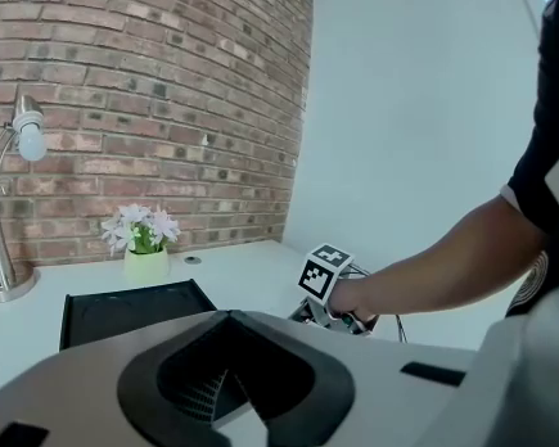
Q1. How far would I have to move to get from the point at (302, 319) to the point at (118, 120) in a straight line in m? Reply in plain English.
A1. roughly 0.648 m

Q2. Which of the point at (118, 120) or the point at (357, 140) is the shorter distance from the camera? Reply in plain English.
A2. I'd say the point at (118, 120).

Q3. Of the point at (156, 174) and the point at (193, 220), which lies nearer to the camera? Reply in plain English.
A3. The point at (156, 174) is in front.

